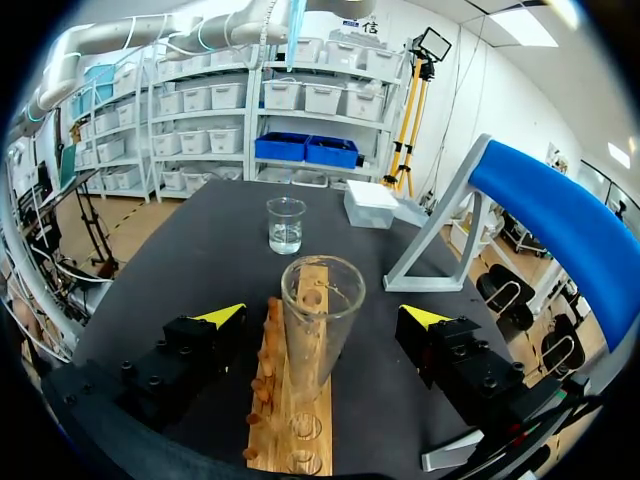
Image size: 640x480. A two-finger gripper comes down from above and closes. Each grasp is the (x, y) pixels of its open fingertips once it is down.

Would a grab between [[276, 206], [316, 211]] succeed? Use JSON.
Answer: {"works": false, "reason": "misses"}

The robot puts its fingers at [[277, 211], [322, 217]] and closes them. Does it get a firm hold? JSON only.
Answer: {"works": false, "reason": "slips"}

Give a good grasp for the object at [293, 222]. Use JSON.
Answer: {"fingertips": [[261, 220], [310, 222]]}

